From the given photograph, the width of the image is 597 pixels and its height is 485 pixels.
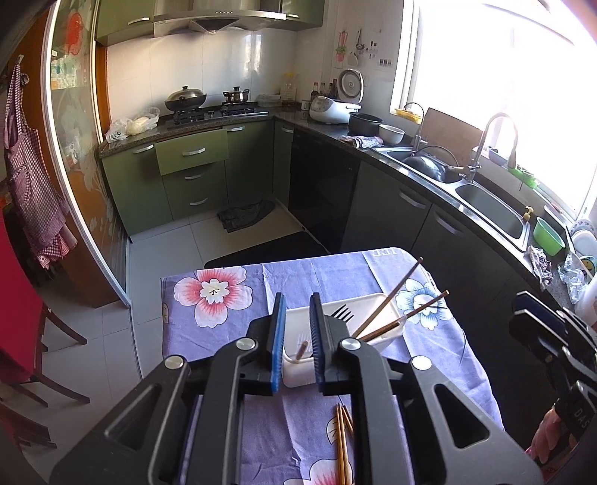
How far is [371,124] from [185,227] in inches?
60.18

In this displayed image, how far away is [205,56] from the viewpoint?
131.5 cm

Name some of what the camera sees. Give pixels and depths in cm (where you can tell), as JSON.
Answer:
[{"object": "white utensil tray", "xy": [373, 302], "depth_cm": 26.7}, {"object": "purple flowered cloth", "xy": [209, 336], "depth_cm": 36.6}, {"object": "sink counter", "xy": [485, 194], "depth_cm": 81.4}, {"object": "black fork", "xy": [341, 312]}, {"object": "wooden chopstick", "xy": [301, 350]}]

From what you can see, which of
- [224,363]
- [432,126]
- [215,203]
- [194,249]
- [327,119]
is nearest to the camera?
[224,363]

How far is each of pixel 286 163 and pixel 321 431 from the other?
1.573 meters

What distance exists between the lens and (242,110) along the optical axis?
1490mm

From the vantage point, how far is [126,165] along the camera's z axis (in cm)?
111.4

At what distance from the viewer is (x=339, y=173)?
1.127 metres

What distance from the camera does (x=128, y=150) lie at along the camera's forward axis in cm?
106.5

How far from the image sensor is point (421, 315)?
0.423 metres

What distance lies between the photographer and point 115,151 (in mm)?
1017

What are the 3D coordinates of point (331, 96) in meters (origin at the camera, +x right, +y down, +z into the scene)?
(0.272, -1.140, 1.496)

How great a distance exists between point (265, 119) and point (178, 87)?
2.784ft

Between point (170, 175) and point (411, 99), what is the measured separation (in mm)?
1729

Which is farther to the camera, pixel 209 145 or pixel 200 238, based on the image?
pixel 200 238

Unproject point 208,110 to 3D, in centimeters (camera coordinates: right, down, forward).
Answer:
(-72.7, -110.0, 155.0)

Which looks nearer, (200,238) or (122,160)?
(122,160)

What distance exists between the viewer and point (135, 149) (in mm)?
1091
